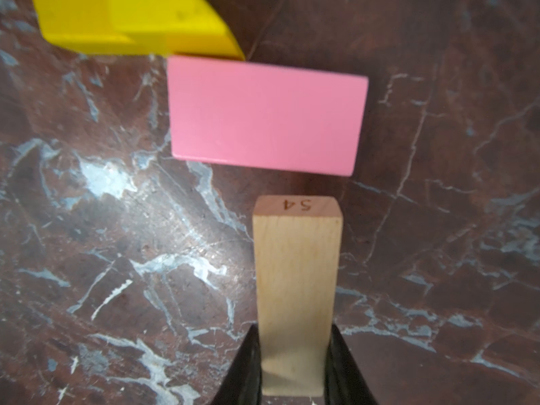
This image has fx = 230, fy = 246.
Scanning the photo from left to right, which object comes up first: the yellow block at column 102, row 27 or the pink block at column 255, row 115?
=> the yellow block
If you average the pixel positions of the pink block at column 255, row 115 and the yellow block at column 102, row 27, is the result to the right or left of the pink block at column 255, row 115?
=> left
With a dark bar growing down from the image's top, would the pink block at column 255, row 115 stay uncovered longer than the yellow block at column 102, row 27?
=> yes
